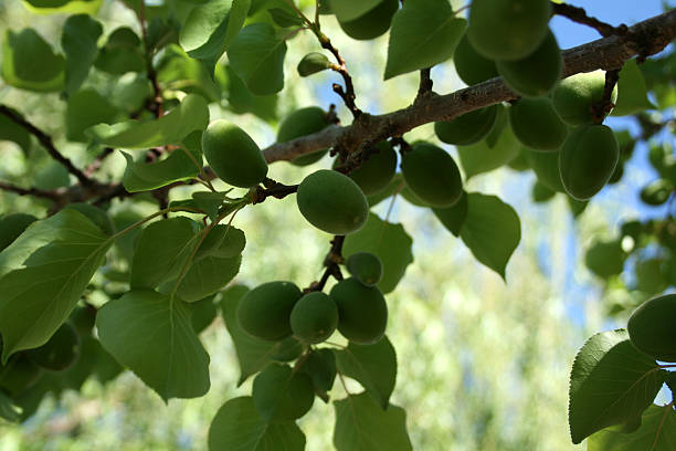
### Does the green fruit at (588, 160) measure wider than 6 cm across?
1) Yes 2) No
2) No

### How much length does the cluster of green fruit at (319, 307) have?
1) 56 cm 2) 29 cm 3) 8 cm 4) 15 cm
3) 8 cm

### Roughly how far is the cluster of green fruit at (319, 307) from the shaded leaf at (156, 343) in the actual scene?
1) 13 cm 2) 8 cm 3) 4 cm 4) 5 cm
2) 8 cm

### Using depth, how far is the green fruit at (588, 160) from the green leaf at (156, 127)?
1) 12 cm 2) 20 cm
2) 20 cm

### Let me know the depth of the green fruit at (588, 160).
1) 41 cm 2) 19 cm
1) 41 cm

